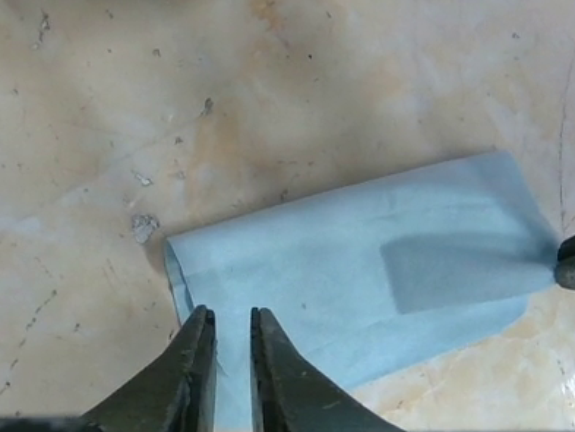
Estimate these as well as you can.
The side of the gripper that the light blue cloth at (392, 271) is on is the right.
